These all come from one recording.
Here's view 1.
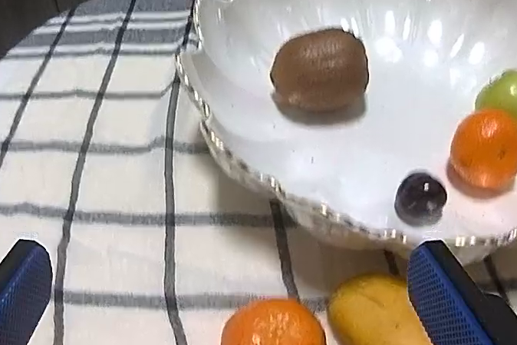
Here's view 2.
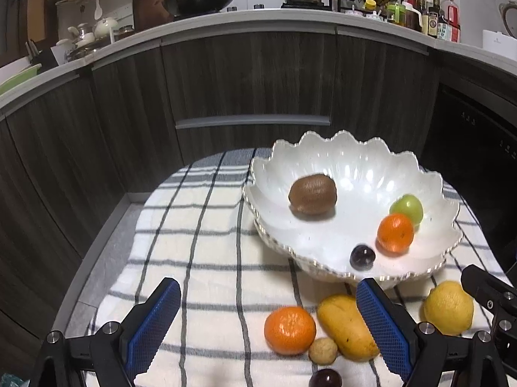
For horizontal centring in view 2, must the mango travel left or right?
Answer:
left
